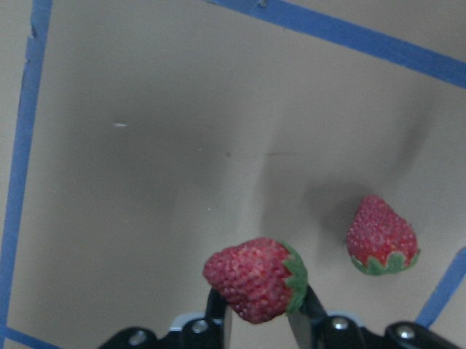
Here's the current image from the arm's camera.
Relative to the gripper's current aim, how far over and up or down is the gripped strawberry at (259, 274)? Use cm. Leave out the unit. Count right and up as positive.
[-0.3, +2.7]
